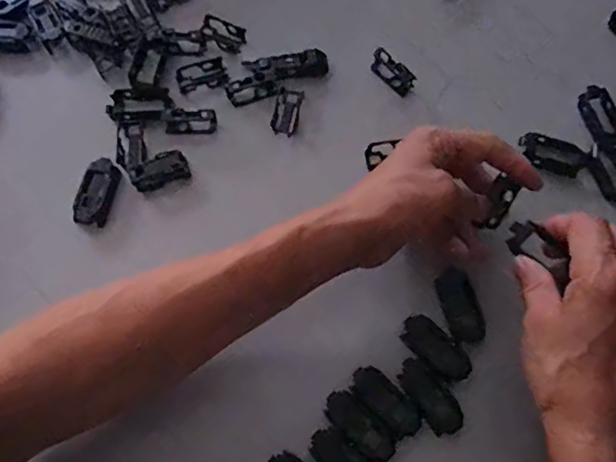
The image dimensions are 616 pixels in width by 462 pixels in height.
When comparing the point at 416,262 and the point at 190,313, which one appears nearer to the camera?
the point at 190,313

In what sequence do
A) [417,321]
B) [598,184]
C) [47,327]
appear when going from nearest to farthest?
[47,327] → [417,321] → [598,184]

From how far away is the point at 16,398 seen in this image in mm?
269

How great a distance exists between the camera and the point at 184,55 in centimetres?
44.4

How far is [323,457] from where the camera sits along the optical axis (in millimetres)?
339

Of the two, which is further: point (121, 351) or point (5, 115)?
point (5, 115)

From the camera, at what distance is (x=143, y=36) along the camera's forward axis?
0.44m

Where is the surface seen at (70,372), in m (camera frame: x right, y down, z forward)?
(-0.121, 0.072, 0.280)

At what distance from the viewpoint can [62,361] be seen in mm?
279

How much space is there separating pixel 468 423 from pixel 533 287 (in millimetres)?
99

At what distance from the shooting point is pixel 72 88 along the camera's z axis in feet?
1.43

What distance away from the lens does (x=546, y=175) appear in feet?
1.36

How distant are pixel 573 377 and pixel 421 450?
0.12m

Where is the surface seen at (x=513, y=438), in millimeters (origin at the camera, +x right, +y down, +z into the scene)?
(131, 133, 351)

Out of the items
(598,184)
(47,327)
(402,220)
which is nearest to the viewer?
(47,327)

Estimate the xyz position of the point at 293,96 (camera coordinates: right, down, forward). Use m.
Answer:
(-0.011, -0.106, 0.433)

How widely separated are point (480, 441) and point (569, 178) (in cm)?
20.4

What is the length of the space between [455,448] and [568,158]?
9.04 inches

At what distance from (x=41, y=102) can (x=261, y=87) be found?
175 millimetres

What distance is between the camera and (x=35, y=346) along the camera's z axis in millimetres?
279

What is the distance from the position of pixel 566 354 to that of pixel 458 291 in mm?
98

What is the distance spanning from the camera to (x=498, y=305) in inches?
14.56
